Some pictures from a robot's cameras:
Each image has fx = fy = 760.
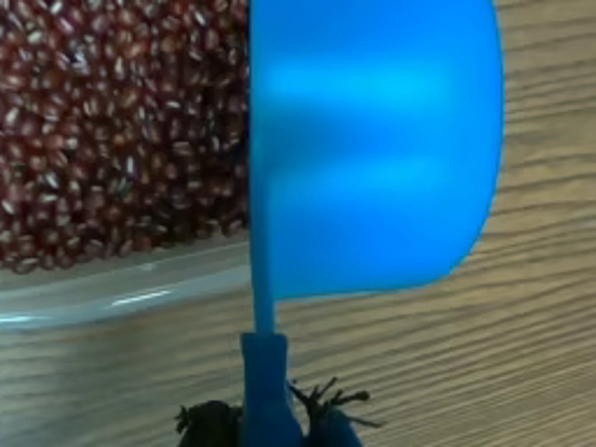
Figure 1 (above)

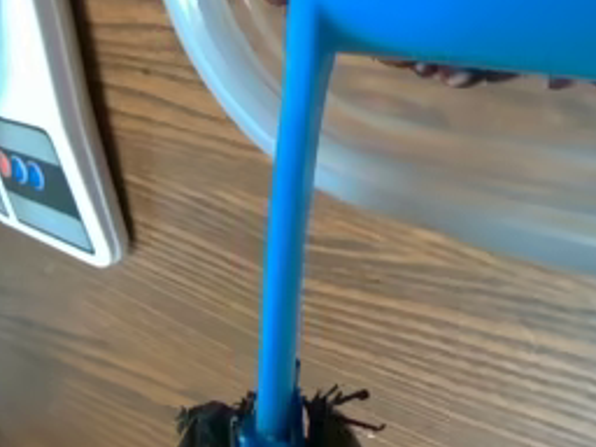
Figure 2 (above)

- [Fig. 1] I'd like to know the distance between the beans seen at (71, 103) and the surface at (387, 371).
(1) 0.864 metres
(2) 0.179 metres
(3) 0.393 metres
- (2)
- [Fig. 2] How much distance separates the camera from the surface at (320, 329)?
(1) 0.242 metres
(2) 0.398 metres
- (1)
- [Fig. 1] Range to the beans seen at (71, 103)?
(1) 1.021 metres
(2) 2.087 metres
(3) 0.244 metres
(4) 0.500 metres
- (3)
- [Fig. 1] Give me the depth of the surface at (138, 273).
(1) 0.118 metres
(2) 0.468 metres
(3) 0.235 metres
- (3)
